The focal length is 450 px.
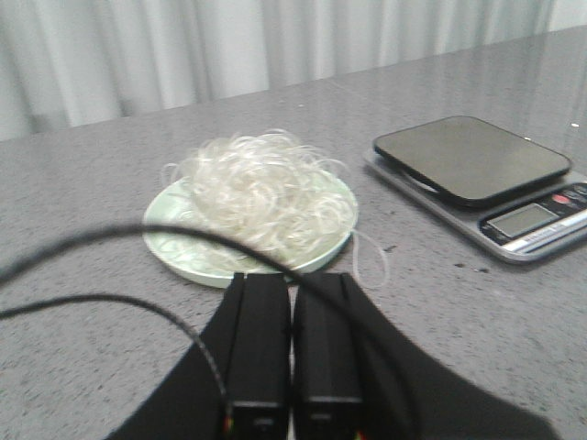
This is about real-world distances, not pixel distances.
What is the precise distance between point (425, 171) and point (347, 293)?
12.39 inches

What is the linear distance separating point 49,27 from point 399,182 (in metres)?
0.460

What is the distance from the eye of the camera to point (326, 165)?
0.501 meters

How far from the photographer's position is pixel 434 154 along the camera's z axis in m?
0.427

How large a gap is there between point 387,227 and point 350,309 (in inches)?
11.98

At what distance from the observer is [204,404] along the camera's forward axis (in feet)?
0.224

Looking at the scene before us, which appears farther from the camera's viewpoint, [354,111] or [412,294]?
[354,111]

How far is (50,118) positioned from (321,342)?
679mm

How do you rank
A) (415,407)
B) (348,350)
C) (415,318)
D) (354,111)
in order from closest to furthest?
(415,407)
(348,350)
(415,318)
(354,111)

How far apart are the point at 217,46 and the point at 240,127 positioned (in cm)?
16.2

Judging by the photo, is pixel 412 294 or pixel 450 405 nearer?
pixel 450 405

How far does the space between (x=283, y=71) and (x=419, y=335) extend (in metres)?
0.576

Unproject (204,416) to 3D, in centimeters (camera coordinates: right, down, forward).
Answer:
(-1.3, 3.2, 6.6)

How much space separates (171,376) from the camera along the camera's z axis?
7.5cm

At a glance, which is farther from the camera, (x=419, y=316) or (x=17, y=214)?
(x=17, y=214)

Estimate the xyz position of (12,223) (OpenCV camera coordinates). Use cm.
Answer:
(-26.5, 2.2, 42.7)

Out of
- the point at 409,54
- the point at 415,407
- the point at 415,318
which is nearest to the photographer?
the point at 415,407

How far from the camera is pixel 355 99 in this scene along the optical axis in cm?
68.9

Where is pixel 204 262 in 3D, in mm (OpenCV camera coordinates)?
(-71, 50, 355)

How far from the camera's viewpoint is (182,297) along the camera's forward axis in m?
0.331

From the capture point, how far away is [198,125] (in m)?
0.623

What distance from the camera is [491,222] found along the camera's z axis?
35.7cm

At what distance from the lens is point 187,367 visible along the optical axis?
7.7 centimetres
